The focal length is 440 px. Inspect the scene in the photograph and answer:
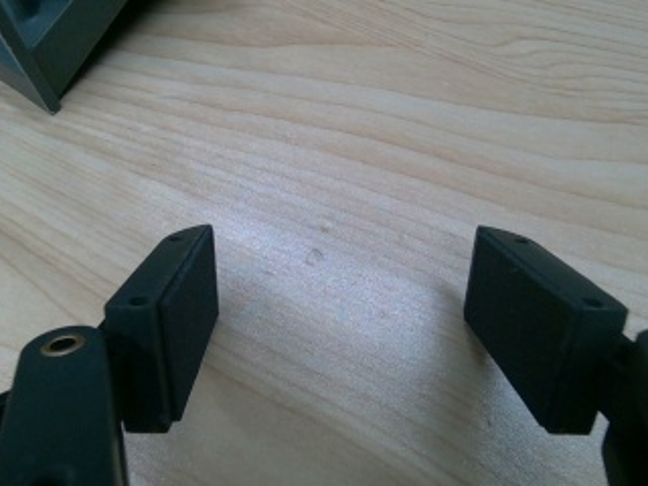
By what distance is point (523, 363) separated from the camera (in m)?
0.075

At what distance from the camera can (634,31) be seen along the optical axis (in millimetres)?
164

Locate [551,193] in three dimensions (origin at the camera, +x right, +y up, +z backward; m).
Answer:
(0.065, 0.014, -0.127)

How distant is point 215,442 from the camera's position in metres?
0.092

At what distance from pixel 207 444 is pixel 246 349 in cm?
2.2

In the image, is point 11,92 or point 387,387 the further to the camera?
point 11,92

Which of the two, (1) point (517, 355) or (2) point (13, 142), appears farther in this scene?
(2) point (13, 142)

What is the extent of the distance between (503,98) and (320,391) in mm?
110

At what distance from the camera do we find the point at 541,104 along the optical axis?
0.472 feet

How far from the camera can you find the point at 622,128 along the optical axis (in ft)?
0.460

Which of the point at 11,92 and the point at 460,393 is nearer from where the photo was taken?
the point at 460,393

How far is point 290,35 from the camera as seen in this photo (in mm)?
156

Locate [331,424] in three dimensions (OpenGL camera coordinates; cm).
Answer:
(0.1, -3.9, -9.5)

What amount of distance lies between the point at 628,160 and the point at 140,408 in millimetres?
146

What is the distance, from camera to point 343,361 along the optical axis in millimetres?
102

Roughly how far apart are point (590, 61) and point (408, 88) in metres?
0.066

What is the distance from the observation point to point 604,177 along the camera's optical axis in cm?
13.1
